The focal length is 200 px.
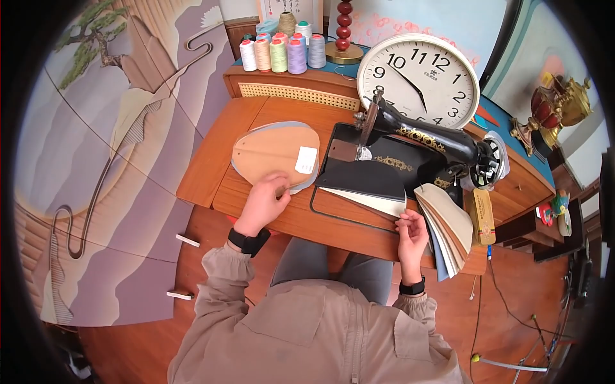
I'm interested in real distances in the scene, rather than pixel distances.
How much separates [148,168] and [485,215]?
1.31 m

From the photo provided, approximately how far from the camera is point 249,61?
0.48 m

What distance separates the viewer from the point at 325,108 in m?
0.57

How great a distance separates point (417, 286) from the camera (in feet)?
1.13

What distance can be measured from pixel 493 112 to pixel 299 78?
76.8 centimetres

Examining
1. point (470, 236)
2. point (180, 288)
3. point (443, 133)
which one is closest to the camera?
point (443, 133)

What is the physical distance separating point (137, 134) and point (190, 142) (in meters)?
0.38

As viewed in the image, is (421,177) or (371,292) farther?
(371,292)

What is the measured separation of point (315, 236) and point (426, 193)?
281mm

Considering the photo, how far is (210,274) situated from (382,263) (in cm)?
52.3

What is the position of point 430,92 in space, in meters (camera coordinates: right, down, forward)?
(0.289, -0.261, 0.376)

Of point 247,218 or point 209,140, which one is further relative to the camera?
point 209,140

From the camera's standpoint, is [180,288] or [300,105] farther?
[180,288]

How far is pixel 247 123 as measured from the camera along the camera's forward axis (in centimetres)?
55.3

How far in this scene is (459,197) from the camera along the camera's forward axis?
0.48 metres

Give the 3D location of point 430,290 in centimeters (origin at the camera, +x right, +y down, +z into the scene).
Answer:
(78.4, 62.8, 105.7)

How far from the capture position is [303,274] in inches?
23.73

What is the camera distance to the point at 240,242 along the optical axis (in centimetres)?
34.1

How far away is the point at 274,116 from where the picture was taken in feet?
1.82

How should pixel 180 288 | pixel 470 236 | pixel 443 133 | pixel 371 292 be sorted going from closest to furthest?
pixel 443 133, pixel 470 236, pixel 371 292, pixel 180 288

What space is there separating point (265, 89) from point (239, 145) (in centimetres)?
25.6

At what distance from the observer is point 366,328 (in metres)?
0.21

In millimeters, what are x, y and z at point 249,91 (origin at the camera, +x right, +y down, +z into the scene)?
(-233, -381, 606)
